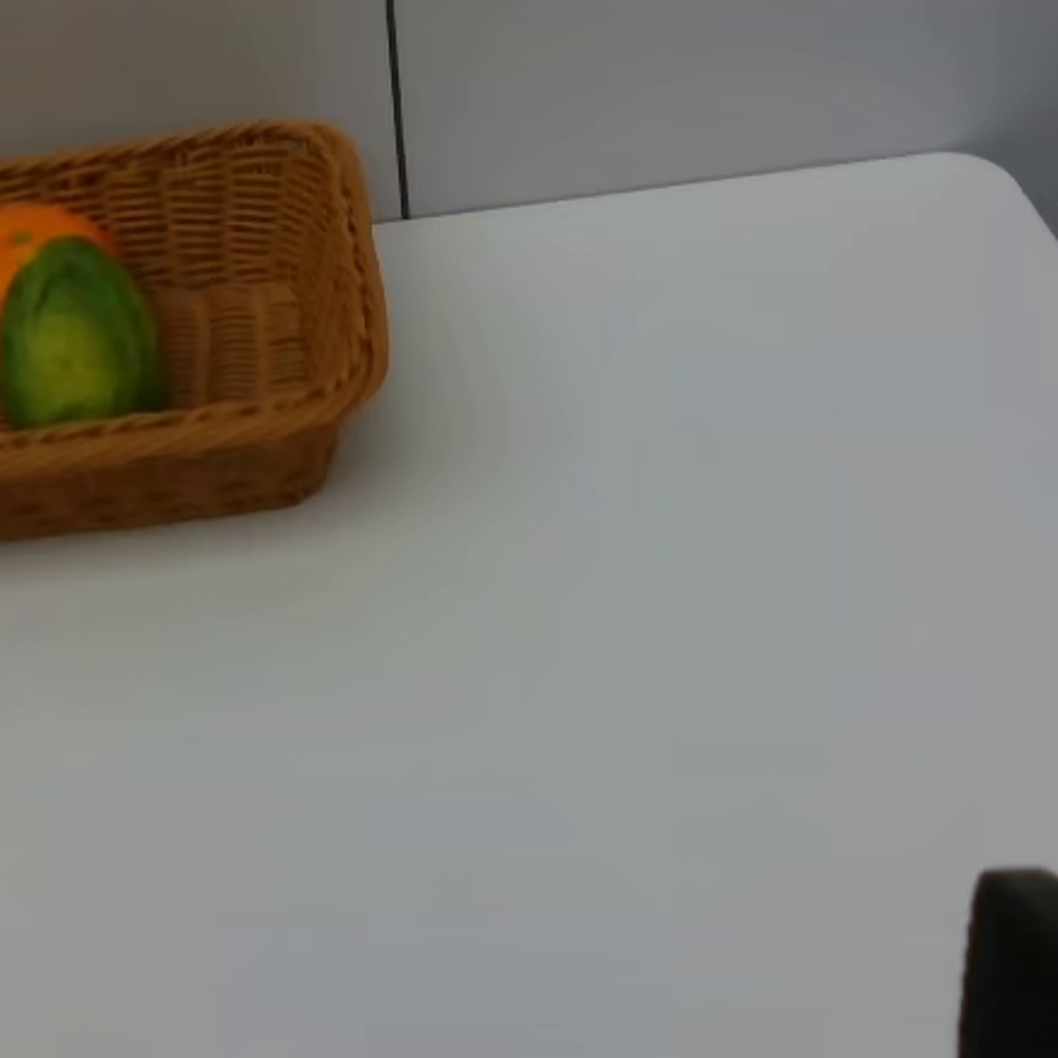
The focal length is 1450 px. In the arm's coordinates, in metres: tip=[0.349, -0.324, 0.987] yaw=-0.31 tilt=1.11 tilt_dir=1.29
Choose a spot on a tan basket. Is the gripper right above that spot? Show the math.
Tan basket: at (25, 460)
Where the gripper would land: below the image
Offset right in the image: about -0.132 m
Offset up in the image: about 0.302 m
Image right, in the arm's axes = (cos(yaw), sin(yaw)) = (cos(-0.31), sin(-0.31)) = (0.952, -0.305)
Image up, in the arm's axes = (-sin(yaw), cos(yaw)) = (0.305, 0.952)
Move = offset right * image right + offset up * image up = -0.132 * (0.952, -0.305) + 0.302 * (0.305, 0.952) = (-0.034, 0.328) m
Target = tip + move = (0.349, -0.324) + (-0.034, 0.328) = (0.315, 0.004) m
Length of the move = sqrt((-0.034)^2 + 0.328^2) = 0.330 m
Lined up (within 0.02 m)? 0.330 >= 0.02, so no
